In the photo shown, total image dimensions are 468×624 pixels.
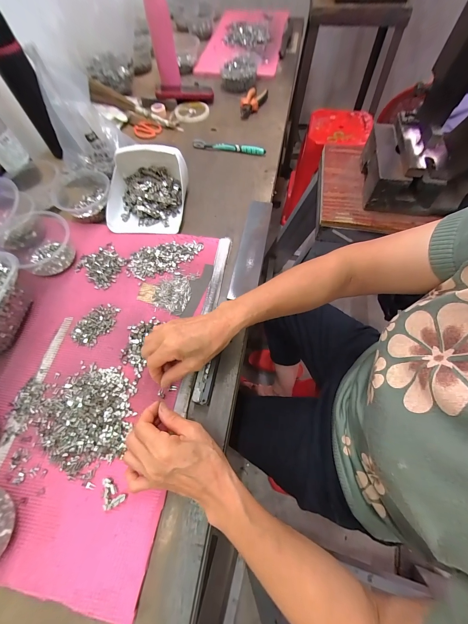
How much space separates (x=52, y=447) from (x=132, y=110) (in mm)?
810

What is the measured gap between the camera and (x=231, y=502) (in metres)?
0.259

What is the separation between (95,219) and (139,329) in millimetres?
275

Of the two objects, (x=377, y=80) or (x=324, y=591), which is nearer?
(x=324, y=591)

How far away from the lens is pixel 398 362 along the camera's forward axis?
0.288 m

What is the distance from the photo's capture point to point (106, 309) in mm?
418

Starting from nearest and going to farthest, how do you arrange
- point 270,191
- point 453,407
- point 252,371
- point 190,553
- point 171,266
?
point 453,407 < point 190,553 < point 171,266 < point 270,191 < point 252,371

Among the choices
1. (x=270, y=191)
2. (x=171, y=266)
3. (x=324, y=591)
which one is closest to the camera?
(x=324, y=591)

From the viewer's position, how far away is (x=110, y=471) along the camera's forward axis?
0.313m

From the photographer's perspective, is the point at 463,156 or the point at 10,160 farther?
the point at 10,160

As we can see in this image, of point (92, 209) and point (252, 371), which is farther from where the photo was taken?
point (252, 371)

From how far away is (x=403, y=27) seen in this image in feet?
3.571

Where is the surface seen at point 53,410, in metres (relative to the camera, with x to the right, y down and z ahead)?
(-0.253, 0.138, 0.346)

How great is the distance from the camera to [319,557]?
0.838 ft

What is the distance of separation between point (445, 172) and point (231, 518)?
0.680 meters

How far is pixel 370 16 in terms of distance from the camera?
1.079m

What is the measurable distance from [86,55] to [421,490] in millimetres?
1159

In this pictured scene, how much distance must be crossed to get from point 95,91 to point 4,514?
0.898m

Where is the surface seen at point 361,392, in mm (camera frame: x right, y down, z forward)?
(199, 124, 384)

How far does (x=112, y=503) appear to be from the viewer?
11.53 inches

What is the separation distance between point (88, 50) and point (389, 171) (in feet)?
2.860

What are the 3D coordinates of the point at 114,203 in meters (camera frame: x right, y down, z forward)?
(-0.246, -0.223, 0.510)

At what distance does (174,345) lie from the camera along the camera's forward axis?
0.968 ft
